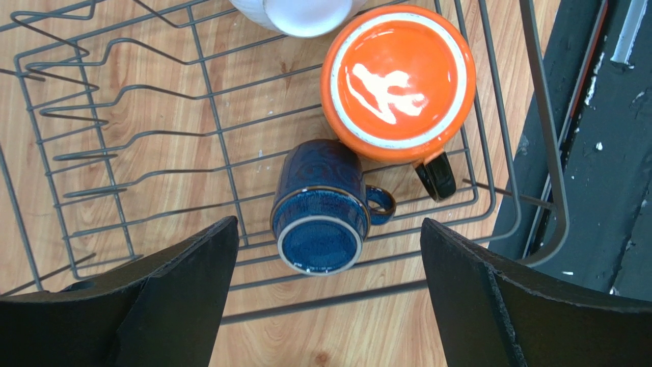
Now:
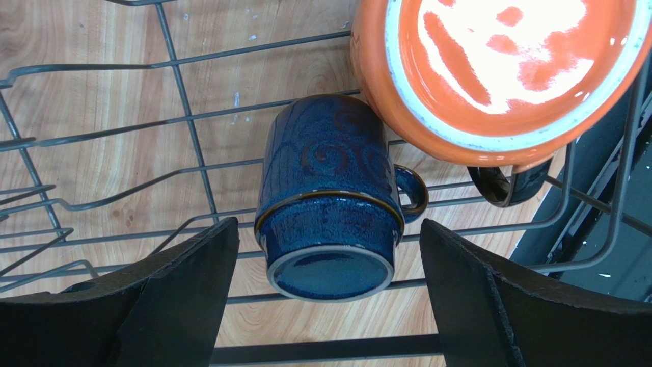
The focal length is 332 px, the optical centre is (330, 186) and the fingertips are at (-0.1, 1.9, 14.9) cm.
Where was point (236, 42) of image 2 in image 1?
[259, 116]
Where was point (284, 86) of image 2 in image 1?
[292, 142]
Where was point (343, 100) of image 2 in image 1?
[326, 141]
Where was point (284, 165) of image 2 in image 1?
[288, 179]
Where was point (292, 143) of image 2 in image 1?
[293, 167]
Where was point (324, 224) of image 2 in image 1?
[309, 205]
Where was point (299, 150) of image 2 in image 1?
[296, 169]
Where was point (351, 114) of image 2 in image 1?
[331, 148]
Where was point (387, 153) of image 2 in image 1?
[356, 170]
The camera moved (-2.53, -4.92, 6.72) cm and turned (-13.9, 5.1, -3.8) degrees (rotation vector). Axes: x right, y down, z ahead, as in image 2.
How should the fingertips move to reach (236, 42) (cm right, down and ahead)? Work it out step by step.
Same point in image 1: (259, 116)
Lens distortion: small
With the camera's turn undone = (259, 116) rotated by (13.9, -5.1, 3.8) degrees = (228, 16)
Parallax in y = 16 - 42 = -26 px
Pixels from centre = 16 - 186 = -170 px
Depth = (focal length * move down - pixels from centre * move ahead) / parallax = (332 * (-4.92) - (-170) * 6.72) / (-26) = (-1633.44 - (-1142.4)) / (-26) = -491.04 / (-26) = 18.9 cm
Right of the camera: about -5.4 cm
Down from the camera: about -8.3 cm
From the fingertips = (right, down, depth) - fingertips = (-5.4, -8.3, 18.9) - (-0.1, 1.9, 14.9) = (-5.3, -10.2, 4.0) cm
Between the fingers? no
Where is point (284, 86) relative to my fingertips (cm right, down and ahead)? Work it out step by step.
Same point in image 1: (292, 142)
Lens distortion: small
With the camera's turn undone = (292, 142) rotated by (13.9, -5.1, 3.8) degrees = (264, 50)
Parallax in y = 50 - 86 = -36 px
Pixels from centre = 50 - 186 = -136 px
Depth = (focal length * move down - pixels from centre * move ahead) / parallax = (332 * (-4.92) - (-136) * 6.72) / (-36) = (-1633.44 - (-913.92)) / (-36) = -719.52 / (-36) = 20.0 cm
Right of the camera = (x - centre x) * depth / focal length = (284 - 330) * 20.0 / 332 = -2.8 cm
Down from the camera = (y - centre y) * depth / focal length = (86 - 186) * 20.0 / 332 = -6.0 cm
From the fingertips = (right, down, depth) - fingertips = (-2.8, -6.0, 20.0) - (-0.1, 1.9, 14.9) = (-2.7, -7.9, 5.1) cm
Between the fingers? no
